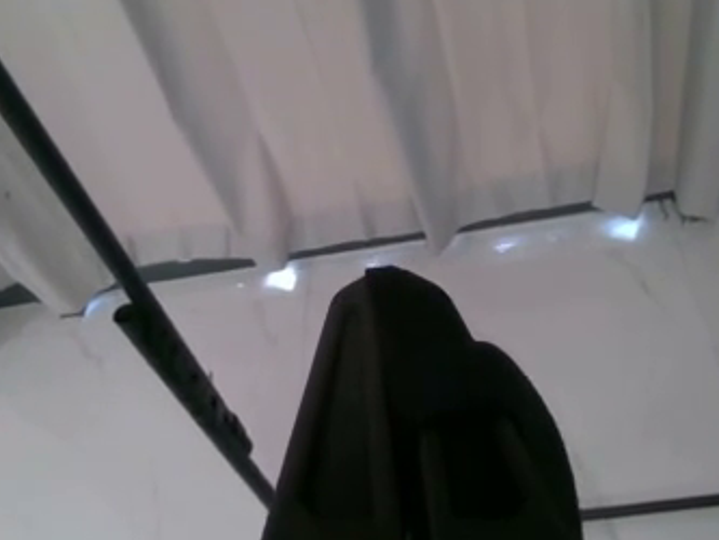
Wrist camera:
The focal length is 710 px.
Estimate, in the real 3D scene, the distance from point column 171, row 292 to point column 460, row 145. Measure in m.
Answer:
0.77 m
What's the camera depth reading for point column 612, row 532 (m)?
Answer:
1.11 m
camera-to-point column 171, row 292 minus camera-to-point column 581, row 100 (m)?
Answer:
0.29 m
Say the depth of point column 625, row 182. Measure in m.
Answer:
1.47 m
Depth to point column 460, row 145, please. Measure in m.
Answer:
1.50 m
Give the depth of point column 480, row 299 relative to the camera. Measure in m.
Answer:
1.50 m
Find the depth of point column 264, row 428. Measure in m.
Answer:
1.39 m
